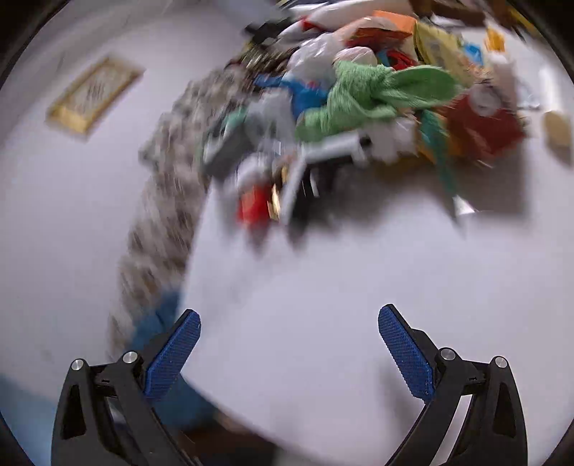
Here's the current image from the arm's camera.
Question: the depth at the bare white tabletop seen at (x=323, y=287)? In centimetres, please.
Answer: ~19.8 cm.

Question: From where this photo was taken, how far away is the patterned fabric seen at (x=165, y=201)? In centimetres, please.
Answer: ~128.8 cm.

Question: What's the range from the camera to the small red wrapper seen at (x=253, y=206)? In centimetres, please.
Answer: ~25.5 cm.

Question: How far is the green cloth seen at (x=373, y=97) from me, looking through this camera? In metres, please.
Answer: ~0.135 m.

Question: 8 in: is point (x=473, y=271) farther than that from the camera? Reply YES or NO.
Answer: NO.

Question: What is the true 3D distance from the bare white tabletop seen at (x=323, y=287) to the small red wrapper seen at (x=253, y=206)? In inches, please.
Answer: ~4.9 in.

